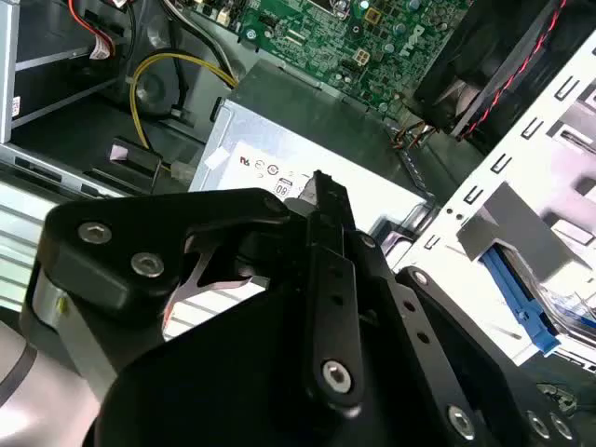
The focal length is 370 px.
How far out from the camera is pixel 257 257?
113mm

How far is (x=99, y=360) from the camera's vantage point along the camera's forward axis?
0.067 m

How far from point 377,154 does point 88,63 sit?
0.224 m

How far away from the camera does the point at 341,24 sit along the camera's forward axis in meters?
0.301

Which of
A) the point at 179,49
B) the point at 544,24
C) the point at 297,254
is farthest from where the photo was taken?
the point at 179,49

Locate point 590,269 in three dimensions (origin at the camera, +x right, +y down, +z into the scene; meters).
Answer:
(0.214, 0.035, 0.265)

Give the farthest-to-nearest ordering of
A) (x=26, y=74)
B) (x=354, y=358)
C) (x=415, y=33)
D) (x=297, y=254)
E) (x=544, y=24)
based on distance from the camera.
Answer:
1. (x=415, y=33)
2. (x=26, y=74)
3. (x=544, y=24)
4. (x=297, y=254)
5. (x=354, y=358)

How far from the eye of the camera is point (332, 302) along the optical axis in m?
0.081

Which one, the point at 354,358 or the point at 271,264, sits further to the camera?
the point at 271,264

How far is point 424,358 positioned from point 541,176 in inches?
14.97

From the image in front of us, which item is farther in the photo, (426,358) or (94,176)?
(94,176)

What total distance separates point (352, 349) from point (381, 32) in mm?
300

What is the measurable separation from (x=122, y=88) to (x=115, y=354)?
1.080 ft

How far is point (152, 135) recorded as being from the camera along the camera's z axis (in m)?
0.336

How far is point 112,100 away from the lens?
13.24 inches

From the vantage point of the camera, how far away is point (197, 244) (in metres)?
0.095

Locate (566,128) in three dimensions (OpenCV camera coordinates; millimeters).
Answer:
(240, -82, 324)

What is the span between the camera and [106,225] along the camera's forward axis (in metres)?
0.079

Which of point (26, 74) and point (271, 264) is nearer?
point (271, 264)

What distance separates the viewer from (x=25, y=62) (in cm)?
20.7

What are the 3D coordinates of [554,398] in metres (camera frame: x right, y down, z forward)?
(1.307, 0.897, 1.850)

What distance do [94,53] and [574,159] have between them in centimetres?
43.5

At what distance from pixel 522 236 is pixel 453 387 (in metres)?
0.297
